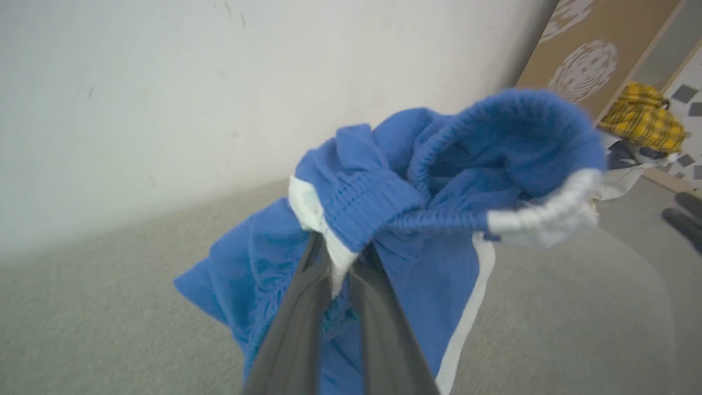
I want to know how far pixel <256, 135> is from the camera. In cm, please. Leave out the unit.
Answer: 43.8
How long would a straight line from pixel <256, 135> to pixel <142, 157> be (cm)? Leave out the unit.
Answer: 16.0
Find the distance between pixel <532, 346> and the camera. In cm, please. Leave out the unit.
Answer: 25.5
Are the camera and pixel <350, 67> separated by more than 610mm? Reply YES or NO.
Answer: NO.
